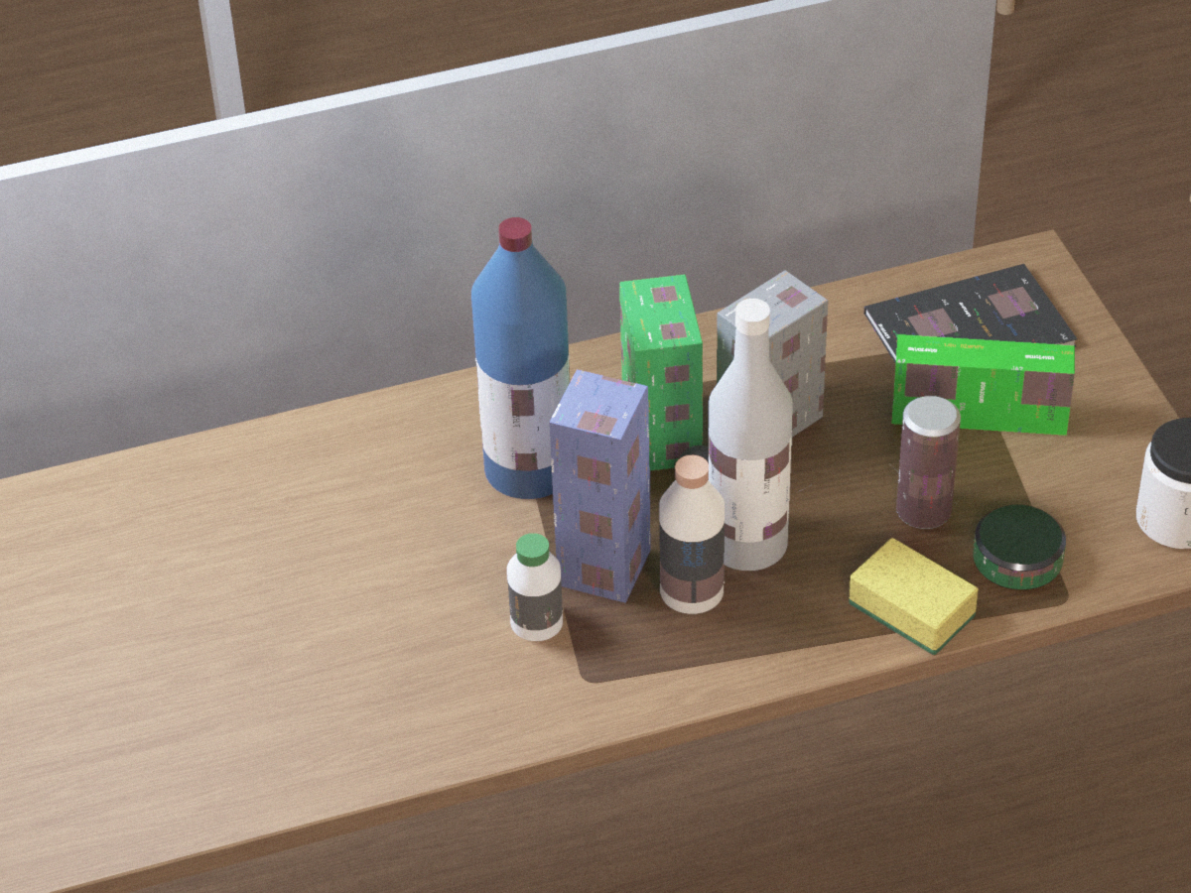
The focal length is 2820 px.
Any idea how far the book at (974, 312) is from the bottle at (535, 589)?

2.0 ft

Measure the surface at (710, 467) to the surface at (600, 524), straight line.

0.4 ft

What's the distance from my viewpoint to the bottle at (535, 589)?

8.4 ft

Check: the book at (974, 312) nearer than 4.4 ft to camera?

No

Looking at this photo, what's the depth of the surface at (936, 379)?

9.0 ft

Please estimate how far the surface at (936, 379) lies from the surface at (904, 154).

1.6 ft

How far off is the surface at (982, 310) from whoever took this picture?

9.5 ft

